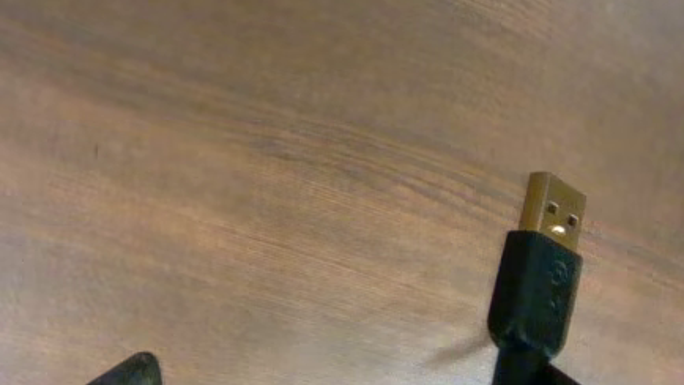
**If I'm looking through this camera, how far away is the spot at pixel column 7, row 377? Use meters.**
0.331 meters from the camera.

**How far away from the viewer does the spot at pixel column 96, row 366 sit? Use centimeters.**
34.4 centimeters.

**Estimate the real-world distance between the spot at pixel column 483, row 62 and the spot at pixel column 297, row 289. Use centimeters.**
Just about 24.0 centimeters.

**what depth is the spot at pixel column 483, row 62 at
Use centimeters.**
Estimated at 42.7 centimeters.

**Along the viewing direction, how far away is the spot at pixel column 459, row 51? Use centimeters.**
The depth is 42.2 centimeters.

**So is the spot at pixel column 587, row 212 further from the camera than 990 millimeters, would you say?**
No.

